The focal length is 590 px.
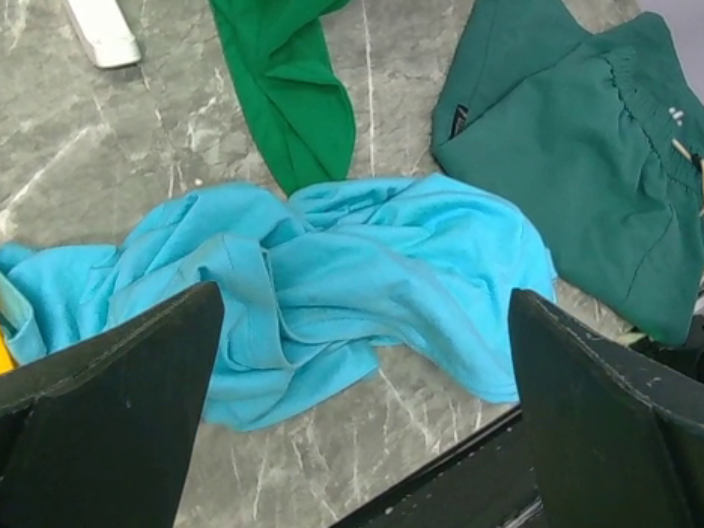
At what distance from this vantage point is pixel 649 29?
2.051 feet

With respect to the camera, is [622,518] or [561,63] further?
[561,63]

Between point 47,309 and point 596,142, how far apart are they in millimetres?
468

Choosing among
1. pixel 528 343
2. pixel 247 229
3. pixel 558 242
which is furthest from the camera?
pixel 558 242

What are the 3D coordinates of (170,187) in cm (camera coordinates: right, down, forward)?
(-12.6, -5.4, 41.5)

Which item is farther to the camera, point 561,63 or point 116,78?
point 561,63

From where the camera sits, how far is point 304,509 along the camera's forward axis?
1.335ft

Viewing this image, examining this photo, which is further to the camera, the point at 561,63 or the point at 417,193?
the point at 561,63

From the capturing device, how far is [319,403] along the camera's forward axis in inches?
16.75

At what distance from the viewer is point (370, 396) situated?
44.2cm

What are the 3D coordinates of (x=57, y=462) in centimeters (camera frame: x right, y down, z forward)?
(-3.9, 2.6, 8.2)

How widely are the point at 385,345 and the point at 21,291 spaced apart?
244mm

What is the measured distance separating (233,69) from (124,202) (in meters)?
0.133

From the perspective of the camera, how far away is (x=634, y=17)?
678mm

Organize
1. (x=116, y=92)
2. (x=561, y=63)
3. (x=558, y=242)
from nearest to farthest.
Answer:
(x=116, y=92) < (x=558, y=242) < (x=561, y=63)

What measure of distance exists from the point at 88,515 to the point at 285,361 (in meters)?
0.251

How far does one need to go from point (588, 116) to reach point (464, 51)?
5.21 inches

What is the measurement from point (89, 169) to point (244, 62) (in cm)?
13.9

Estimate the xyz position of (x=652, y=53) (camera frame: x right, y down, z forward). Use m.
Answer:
(0.336, -0.235, 0.624)

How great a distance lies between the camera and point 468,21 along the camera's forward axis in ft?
1.839

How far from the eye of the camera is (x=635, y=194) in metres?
0.558

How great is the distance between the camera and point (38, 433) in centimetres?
7.7

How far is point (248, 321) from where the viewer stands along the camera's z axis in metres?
0.327
